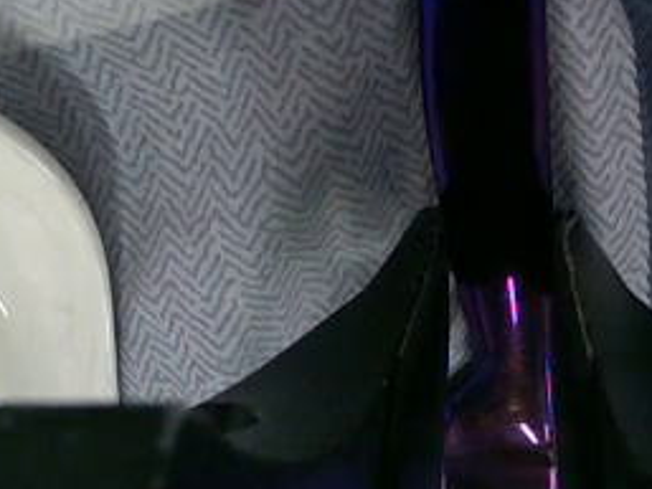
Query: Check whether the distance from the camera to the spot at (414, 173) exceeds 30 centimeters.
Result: No.
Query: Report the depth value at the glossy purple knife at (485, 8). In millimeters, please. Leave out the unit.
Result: 125
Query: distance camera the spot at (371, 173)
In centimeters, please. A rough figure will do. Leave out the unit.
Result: 14
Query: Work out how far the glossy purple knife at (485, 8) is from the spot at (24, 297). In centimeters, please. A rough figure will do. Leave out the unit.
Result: 8
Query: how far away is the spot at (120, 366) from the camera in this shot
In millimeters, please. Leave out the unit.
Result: 161
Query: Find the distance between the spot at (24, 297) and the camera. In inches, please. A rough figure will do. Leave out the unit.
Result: 6
